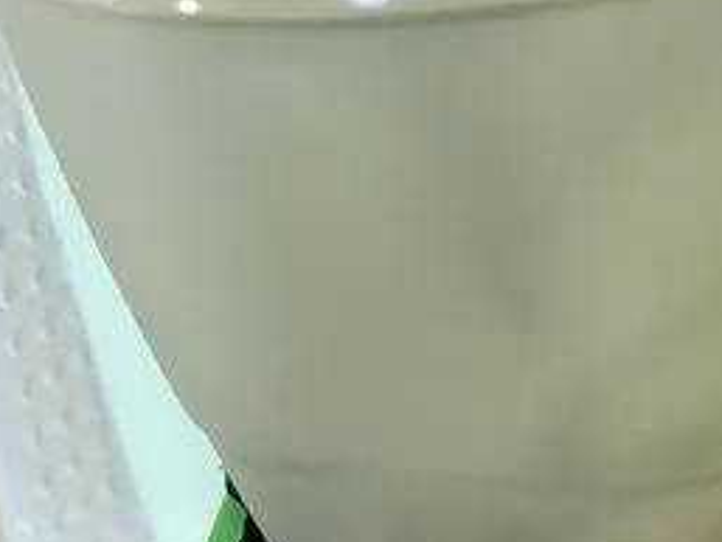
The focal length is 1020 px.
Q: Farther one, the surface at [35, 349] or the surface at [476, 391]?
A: The surface at [35, 349].
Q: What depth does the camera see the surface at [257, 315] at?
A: About 8 cm.
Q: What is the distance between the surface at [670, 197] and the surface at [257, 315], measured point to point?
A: About 3 cm.
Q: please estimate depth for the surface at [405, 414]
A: About 8 cm.
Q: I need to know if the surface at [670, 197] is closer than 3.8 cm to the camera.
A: No.
